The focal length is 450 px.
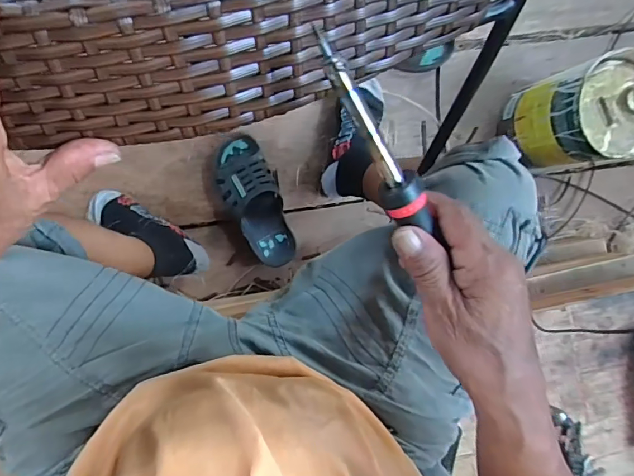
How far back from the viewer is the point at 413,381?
41.2cm

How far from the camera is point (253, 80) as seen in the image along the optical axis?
0.256 metres

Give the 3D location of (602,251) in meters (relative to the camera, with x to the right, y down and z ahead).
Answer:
(0.449, 0.023, 0.742)

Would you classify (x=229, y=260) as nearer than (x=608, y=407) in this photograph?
No

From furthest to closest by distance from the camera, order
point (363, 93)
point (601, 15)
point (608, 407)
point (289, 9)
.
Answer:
point (601, 15) → point (363, 93) → point (608, 407) → point (289, 9)

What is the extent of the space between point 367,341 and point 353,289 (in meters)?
0.067

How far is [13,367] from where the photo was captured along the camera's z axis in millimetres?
365

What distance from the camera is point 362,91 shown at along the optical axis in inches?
32.49

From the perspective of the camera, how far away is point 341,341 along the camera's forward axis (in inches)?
17.67

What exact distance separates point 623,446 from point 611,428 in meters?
0.035

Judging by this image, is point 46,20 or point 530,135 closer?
point 46,20

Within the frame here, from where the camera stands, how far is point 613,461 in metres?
0.635

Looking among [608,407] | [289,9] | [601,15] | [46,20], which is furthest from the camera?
[601,15]

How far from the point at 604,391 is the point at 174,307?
0.574 meters

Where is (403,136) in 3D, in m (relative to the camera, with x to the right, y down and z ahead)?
(0.161, -0.194, 0.874)

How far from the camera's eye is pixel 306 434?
12.59 inches

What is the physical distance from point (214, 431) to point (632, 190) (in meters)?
1.052

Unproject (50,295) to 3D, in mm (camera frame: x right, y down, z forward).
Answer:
(-244, 53, 390)

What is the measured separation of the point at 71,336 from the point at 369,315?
0.281 m

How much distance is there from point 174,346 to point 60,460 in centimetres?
13.6

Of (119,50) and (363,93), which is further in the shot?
(363,93)

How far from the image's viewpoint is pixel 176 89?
0.243m

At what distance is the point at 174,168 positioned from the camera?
79.3 cm
